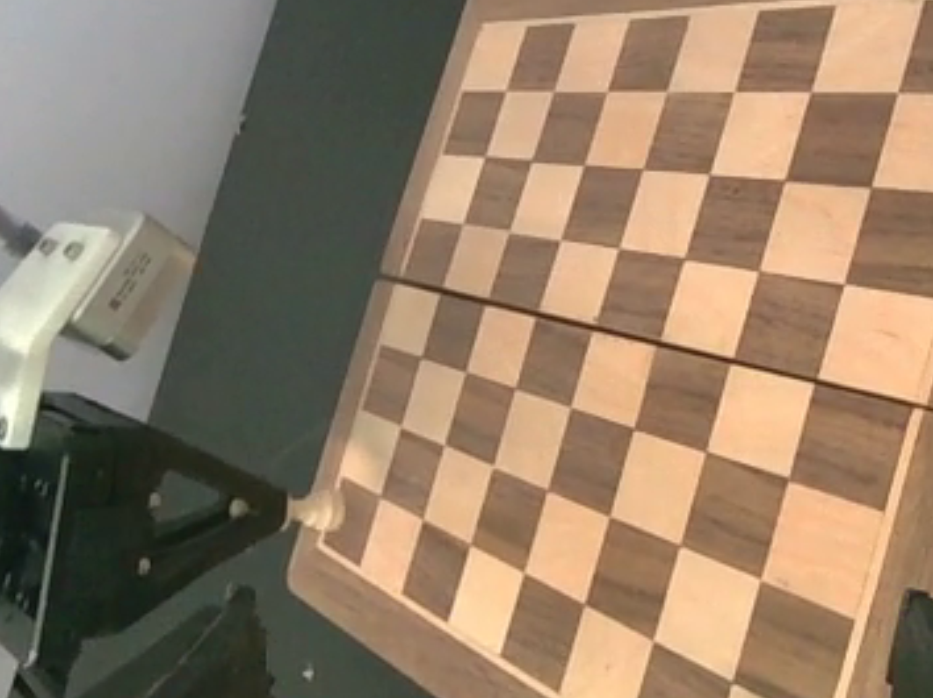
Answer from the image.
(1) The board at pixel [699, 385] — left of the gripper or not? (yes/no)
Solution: No.
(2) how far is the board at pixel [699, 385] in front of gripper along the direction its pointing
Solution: Projected onto the approach axis, the distance from the fingertips to the board at pixel [699, 385] comes to 20.9 cm.
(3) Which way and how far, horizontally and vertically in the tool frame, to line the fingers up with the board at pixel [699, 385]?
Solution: In the tool frame, pointing the fingers straight at the board at pixel [699, 385] calls for a shift of 4.0 cm to the right and 9.5 cm down.
